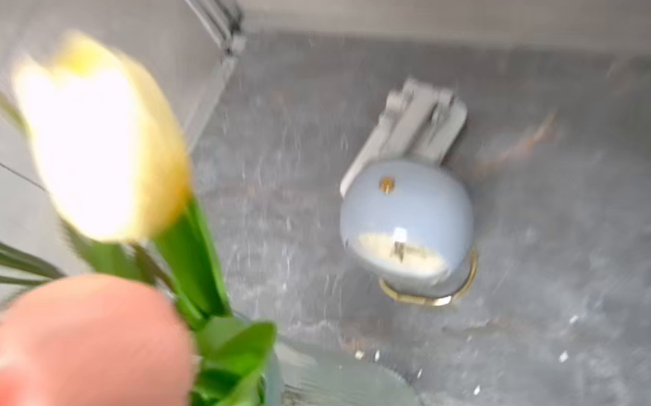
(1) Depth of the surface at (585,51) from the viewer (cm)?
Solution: Looks like 41.4 cm.
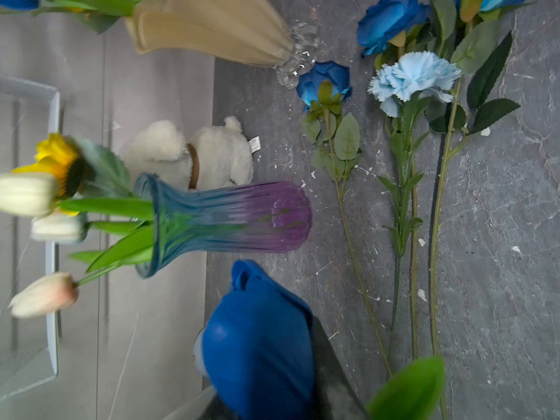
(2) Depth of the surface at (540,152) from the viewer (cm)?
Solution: Looks like 18.2 cm.
